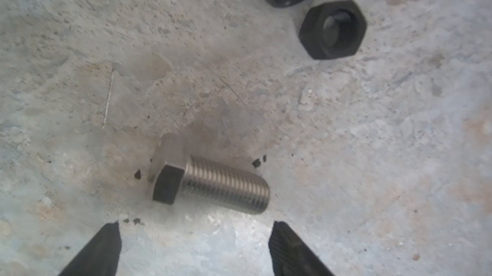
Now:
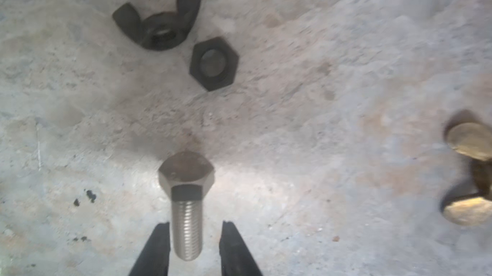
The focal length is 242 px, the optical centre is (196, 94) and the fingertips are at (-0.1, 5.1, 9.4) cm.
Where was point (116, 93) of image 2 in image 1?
[213, 49]
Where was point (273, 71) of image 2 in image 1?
[385, 53]
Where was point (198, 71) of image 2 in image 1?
[319, 35]
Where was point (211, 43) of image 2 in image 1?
[342, 4]
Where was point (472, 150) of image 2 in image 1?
out of view
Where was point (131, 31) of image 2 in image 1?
out of view
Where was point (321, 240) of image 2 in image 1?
[400, 257]
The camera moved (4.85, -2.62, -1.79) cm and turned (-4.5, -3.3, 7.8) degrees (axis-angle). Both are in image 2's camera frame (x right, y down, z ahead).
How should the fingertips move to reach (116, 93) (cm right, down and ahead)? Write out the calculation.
Match in image 1: (213, 49)
Lens distortion: small
Corrected for the turn = (213, 49) rotated by (4.5, 3.3, -7.8) degrees = (220, 26)
Disparity in x = 220 - 116 = 104 px
Pixels from centre = 220 - 196 = 24 px
Depth = (focal length * move right - pixels from centre * move ahead) / disparity = (242 * 4.85 - 24 * (-1.79)) / 104 = (1173.7 - (-42.96)) / 104 = 1216.66 / 104 = 11.7 cm
Right of the camera = (x - centre x) * depth / focal length = (116 - 196) * 11.7 / 242 = -3.9 cm
Down from the camera = (y - centre y) * depth / focal length = (93 - 94) * 11.7 / 242 = 0.0 cm
From the fingertips = (right, down, depth) - fingertips = (-3.9, 0.0, 11.7) - (-0.1, 5.1, 9.4) = (-3.8, -5.1, 2.3) cm
Between the fingers? no
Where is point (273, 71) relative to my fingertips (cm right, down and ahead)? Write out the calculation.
Match in image 1: (385, 53)
Lens distortion: small
Corrected for the turn = (385, 53) rotated by (4.5, 3.3, -7.8) degrees = (404, 2)
Disparity in x = 404 - 273 = 131 px
Pixels from centre = 404 - 196 = 208 px
Depth = (focal length * move right - pixels from centre * move ahead) / disparity = (242 * 4.85 - 208 * (-1.79)) / 131 = (1173.7 - (-372.32)) / 131 = 1546.02 / 131 = 11.8 cm
Right of the camera = (x - centre x) * depth / focal length = (273 - 196) * 11.8 / 242 = 3.8 cm
Down from the camera = (y - centre y) * depth / focal length = (71 - 94) * 11.8 / 242 = -1.1 cm
From the fingertips = (right, down, depth) - fingertips = (3.8, -1.1, 11.8) - (-0.1, 5.1, 9.4) = (3.9, -6.2, 2.4) cm
Between the fingers? no
